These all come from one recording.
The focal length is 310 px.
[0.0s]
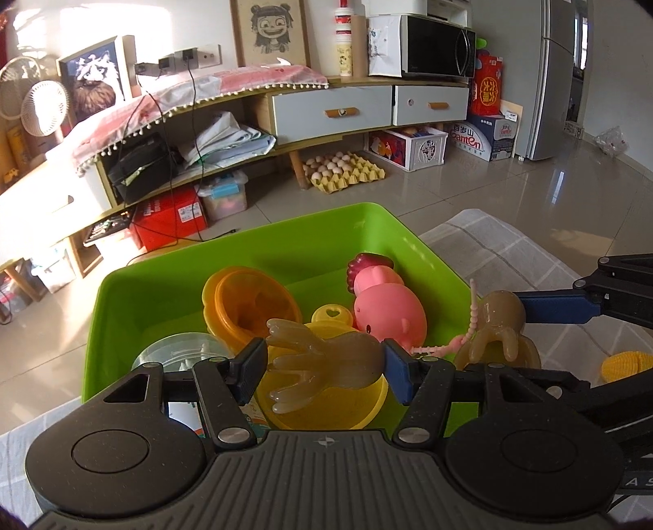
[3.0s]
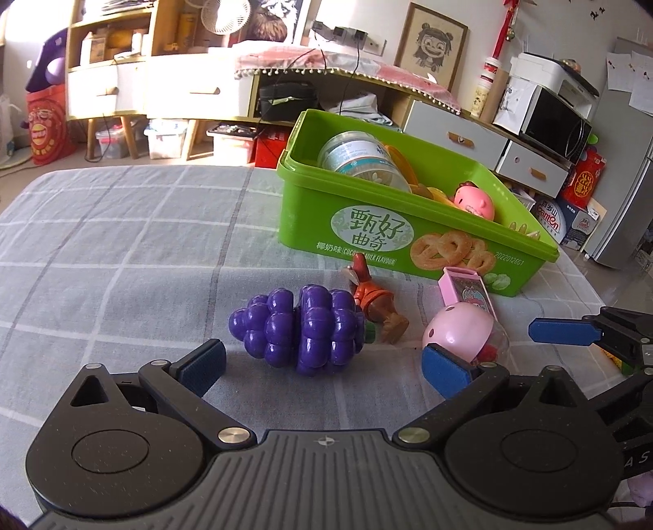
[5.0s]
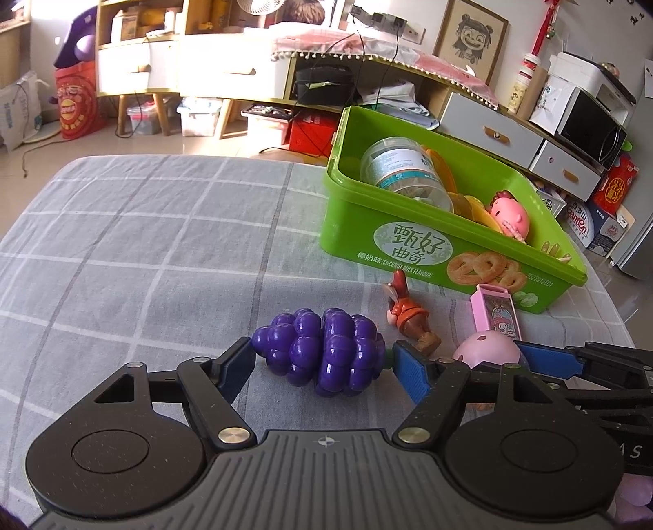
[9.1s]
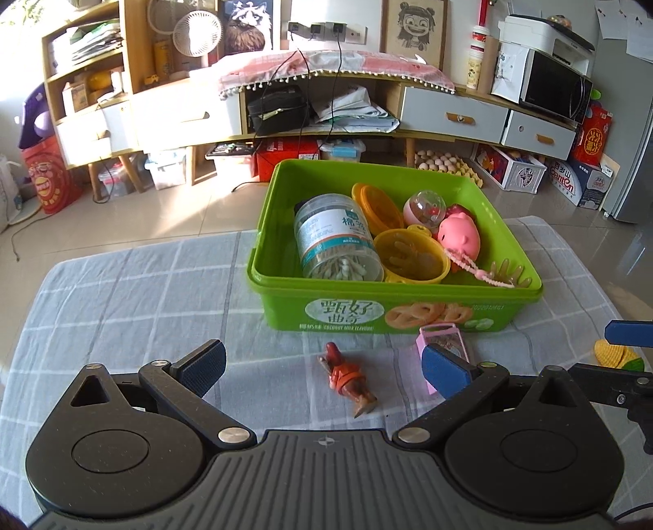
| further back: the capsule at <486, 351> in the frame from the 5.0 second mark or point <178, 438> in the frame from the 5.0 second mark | The capsule at <486, 351> in the frame from the 5.0 second mark |
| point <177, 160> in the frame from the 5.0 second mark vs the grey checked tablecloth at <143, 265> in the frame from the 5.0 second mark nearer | The grey checked tablecloth at <143, 265> in the frame from the 5.0 second mark |
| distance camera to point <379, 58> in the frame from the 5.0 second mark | 803 mm |
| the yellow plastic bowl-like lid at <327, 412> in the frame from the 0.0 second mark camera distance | 167 mm |
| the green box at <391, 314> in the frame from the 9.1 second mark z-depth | 238 mm |
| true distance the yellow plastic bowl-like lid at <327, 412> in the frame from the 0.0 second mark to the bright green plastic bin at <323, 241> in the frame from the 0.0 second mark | 151 mm |
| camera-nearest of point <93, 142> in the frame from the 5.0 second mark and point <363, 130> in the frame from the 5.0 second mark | Point <363, 130> in the frame from the 5.0 second mark |
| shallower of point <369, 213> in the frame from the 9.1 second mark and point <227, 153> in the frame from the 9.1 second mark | Point <369, 213> in the frame from the 9.1 second mark |
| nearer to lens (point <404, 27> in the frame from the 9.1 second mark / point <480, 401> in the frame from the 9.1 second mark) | Point <480, 401> in the frame from the 9.1 second mark |
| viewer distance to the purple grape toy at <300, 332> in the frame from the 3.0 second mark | 136 mm |
